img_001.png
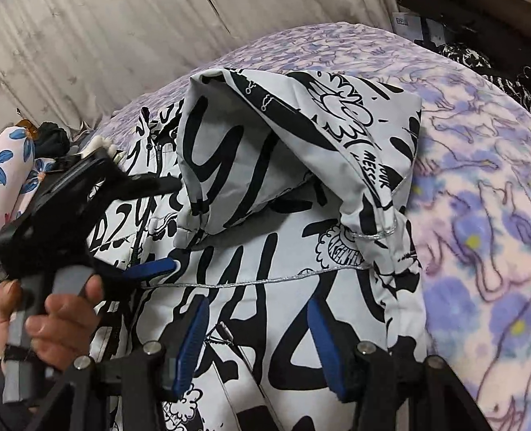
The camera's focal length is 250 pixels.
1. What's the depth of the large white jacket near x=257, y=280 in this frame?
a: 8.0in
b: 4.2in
a
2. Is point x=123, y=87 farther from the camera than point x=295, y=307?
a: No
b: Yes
b
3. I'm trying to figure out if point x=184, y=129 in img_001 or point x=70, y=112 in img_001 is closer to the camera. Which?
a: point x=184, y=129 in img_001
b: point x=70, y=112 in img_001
a
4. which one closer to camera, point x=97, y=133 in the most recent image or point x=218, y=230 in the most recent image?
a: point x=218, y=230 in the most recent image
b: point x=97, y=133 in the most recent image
a
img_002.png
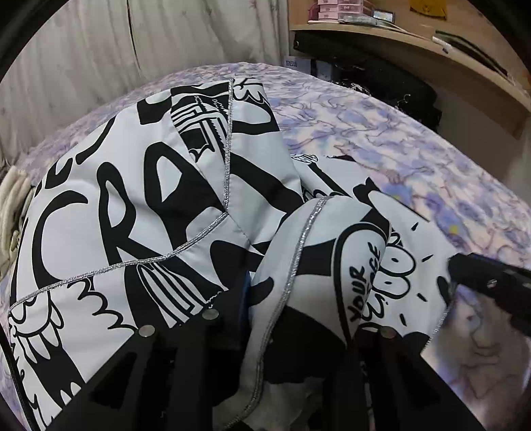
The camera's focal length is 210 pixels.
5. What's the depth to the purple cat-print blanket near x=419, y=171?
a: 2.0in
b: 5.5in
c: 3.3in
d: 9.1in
d
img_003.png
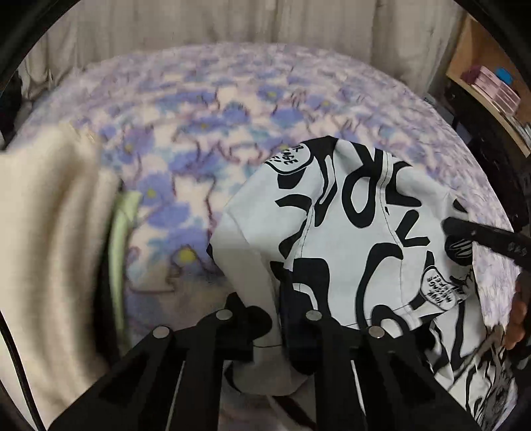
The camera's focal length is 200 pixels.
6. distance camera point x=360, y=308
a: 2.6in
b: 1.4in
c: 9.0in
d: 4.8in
d
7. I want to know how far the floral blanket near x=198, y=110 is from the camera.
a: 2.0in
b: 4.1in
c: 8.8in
c
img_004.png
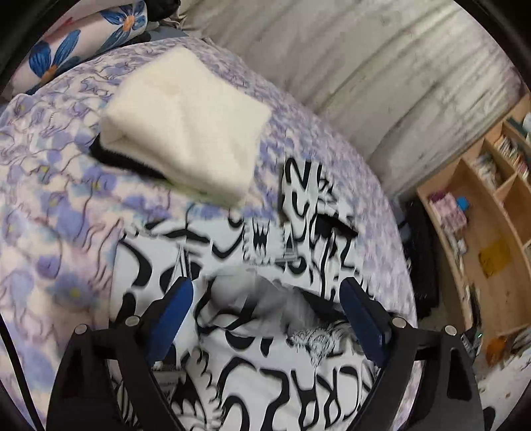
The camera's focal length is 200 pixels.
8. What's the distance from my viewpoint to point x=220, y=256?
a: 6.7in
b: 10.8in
b
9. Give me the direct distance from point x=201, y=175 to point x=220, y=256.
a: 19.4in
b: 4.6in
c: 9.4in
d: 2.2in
b
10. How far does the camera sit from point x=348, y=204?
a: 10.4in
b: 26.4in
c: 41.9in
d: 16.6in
b
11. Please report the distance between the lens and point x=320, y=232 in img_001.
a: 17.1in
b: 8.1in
b
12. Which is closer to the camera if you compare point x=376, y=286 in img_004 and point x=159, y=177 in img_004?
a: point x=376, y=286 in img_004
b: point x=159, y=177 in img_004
b
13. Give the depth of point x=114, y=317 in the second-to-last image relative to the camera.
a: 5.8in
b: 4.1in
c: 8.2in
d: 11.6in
b
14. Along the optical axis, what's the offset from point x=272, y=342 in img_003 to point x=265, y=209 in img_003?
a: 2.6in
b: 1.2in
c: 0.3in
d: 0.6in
b
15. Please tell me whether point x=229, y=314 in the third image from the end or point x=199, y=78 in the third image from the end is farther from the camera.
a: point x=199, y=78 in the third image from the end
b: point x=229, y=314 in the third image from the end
a
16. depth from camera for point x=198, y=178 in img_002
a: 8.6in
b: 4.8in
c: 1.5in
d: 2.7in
b
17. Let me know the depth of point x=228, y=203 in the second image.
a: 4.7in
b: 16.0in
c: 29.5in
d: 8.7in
a
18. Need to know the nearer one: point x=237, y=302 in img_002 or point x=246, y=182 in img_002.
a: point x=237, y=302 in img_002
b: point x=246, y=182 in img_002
a
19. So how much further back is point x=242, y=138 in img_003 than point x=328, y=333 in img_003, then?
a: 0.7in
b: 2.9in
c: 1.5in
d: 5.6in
d
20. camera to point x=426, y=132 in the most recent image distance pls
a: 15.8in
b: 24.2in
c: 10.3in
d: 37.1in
d
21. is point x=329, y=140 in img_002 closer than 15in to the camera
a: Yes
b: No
a
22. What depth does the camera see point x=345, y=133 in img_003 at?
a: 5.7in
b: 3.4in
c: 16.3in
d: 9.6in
d
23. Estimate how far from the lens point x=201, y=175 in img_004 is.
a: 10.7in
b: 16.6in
a
